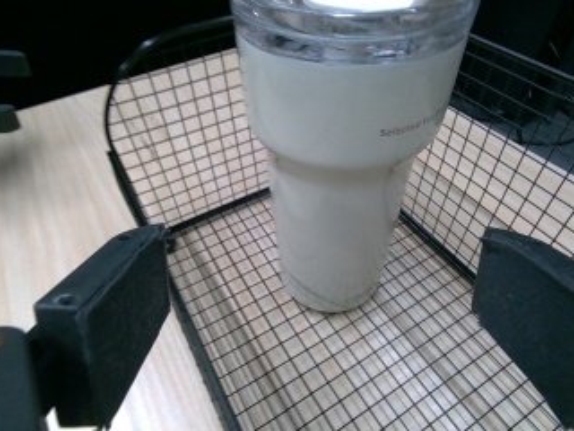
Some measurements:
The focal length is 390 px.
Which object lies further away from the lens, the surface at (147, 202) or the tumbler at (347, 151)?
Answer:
the surface at (147, 202)
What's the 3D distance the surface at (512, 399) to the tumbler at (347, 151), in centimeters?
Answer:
approx. 19.7 cm
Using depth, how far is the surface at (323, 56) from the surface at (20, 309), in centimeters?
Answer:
approx. 29.9 cm
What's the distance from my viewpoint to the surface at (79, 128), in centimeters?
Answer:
approx. 46.7 cm
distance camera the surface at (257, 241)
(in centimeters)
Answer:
approx. 33.7 cm
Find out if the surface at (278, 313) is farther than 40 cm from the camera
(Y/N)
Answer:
N
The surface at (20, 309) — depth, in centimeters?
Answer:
approx. 29.6 cm
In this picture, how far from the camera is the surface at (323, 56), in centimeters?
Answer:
approx. 13.7 cm
